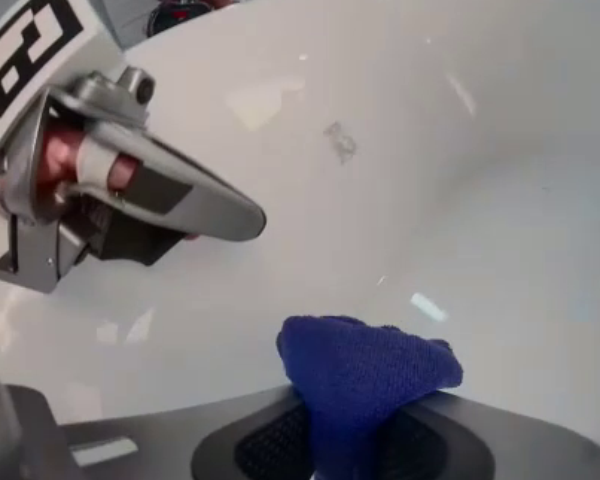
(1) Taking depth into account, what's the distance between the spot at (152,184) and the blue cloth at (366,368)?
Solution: roughly 12.7 centimeters
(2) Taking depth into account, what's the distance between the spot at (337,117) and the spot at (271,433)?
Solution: roughly 36.0 centimeters
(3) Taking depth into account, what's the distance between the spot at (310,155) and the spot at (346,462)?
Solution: roughly 31.6 centimeters
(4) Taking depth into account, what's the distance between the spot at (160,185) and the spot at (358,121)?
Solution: roughly 31.0 centimeters
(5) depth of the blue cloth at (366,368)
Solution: roughly 6.7 centimeters
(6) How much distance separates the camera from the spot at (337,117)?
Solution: roughly 31.5 centimeters
